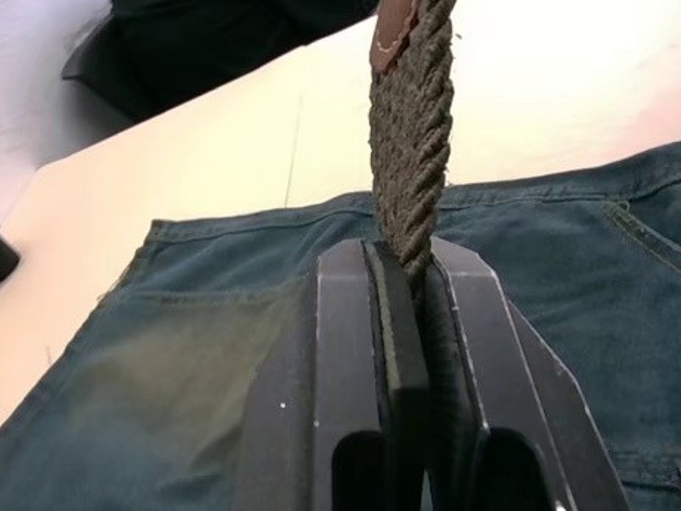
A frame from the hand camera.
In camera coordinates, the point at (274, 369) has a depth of seven centimetres.
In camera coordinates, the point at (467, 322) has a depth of seven centimetres.
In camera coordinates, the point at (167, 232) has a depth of forty-nine centimetres.
